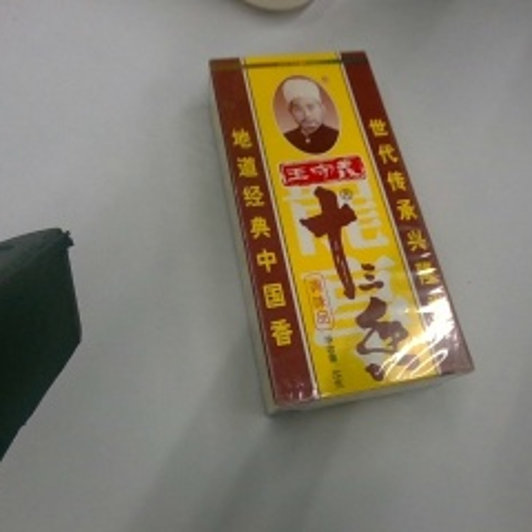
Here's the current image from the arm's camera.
narrower than 4 cm, the box? Write 1 for yes and 0 for no.
0
